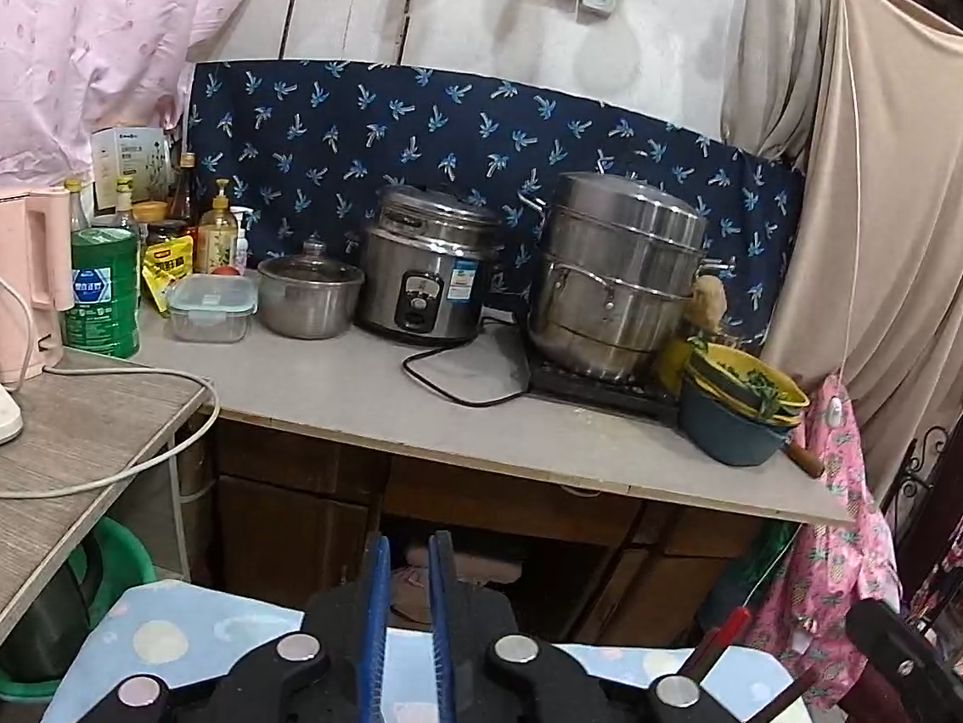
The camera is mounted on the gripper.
Between the rice cooker and the light blue planet-print cloth, the one closer to the camera is the light blue planet-print cloth.
In reality, the rice cooker is 23.3 cm wide.
